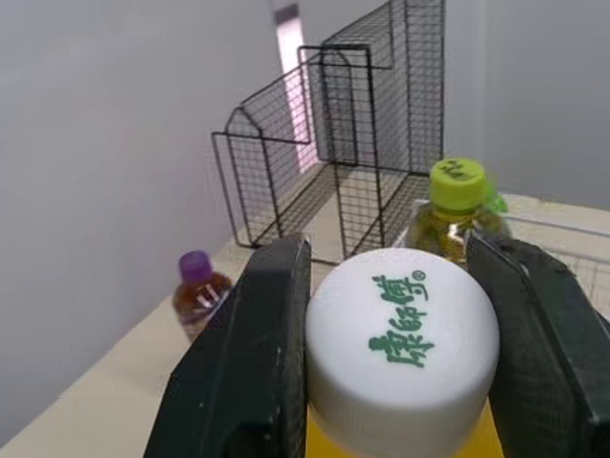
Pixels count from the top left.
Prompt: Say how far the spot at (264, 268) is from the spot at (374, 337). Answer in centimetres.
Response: 1.9 centimetres

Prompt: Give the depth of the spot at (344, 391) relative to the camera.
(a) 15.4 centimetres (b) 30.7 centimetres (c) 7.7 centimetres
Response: c

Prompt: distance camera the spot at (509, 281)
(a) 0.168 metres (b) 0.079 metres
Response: b

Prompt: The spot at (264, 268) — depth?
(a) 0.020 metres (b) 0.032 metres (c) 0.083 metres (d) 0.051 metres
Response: c

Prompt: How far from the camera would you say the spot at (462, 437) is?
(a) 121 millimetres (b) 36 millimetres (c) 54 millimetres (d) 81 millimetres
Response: d

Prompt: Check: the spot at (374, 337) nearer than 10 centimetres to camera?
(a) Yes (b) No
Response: a

